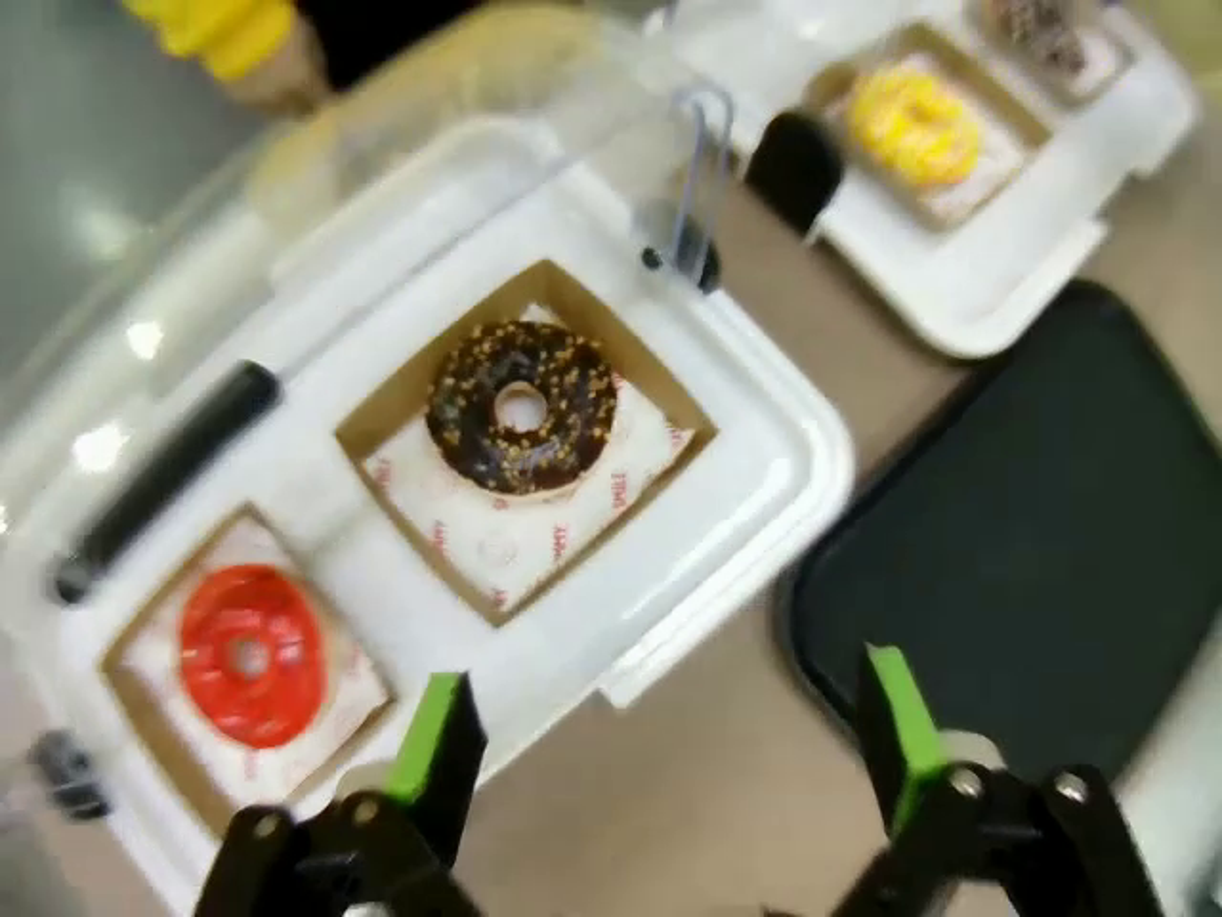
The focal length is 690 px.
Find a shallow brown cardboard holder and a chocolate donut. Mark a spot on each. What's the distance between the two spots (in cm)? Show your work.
Shallow brown cardboard holder: at (545, 285), depth ~ 35.3 cm
Chocolate donut: at (541, 358), depth ~ 32.9 cm
Offset across the image ~ 4.5 cm
Depth offset = 35.3 - 32.9 = 2.4 cm
Straight-line distance = sqrt(offset across the image**2 + depth offset**2) = sqrt(4.5**2 + 2.4**2) = 5.1 cm
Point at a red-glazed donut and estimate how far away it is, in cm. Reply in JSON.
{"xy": [252, 660], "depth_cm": 31.1}
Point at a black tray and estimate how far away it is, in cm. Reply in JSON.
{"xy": [1033, 549], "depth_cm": 35.9}
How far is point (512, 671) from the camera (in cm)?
33.4
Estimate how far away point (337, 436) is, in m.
0.323
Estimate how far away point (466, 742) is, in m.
0.131
